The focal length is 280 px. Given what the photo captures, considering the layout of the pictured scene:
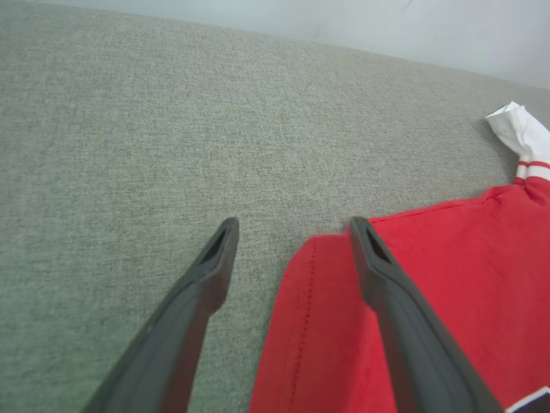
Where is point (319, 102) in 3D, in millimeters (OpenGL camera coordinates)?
(31, 73, -194)

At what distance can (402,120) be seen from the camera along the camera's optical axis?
0.694 ft

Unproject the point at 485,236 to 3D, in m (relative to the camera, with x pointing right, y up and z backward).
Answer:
(0.129, -0.018, -0.163)

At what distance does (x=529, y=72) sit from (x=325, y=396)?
74.5 centimetres

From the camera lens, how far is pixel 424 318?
65mm

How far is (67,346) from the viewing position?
9.8 centimetres

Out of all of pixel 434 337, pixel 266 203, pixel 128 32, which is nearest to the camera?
pixel 434 337

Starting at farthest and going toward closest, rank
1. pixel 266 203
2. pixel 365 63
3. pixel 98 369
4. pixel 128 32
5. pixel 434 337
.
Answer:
pixel 365 63
pixel 128 32
pixel 266 203
pixel 98 369
pixel 434 337

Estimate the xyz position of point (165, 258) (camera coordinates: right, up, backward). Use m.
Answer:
(-0.046, -0.022, -0.118)

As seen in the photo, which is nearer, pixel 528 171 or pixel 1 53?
pixel 1 53

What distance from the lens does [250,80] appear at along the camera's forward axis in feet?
0.614

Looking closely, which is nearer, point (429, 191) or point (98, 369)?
point (98, 369)

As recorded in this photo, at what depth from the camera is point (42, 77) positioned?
5.70 inches

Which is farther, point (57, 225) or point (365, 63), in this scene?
point (365, 63)

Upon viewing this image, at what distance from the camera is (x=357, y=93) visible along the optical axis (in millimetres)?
215

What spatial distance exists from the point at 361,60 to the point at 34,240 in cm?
26.5

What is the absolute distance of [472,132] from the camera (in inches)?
9.12

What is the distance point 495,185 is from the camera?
20.0cm

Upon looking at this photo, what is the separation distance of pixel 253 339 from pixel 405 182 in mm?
132

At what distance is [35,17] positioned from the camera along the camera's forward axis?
17.0 cm

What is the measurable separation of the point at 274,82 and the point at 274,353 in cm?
16.6

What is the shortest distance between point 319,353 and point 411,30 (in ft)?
1.612
